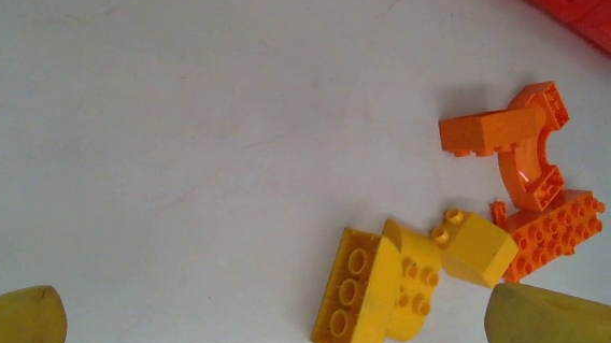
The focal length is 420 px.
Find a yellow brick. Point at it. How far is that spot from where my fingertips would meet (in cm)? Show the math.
Where the fingertips would meet: at (274, 307), depth ≈ 9.4 cm
Yellow brick: at (478, 252), depth ≈ 24.1 cm
Ahead = object depth - fingertip depth = 24.1 - 9.4 = 14.7 cm
Right of the fingertips ≈ 11.9 cm
Down from the fingertips ≈ 2.4 cm
Total distance = √(ahead² + right² + down²) = √(14.7² + 11.9² + 2.4²) = 19.1 cm
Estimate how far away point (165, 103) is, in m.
0.19
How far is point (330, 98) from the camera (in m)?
0.23
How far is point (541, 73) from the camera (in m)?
0.31
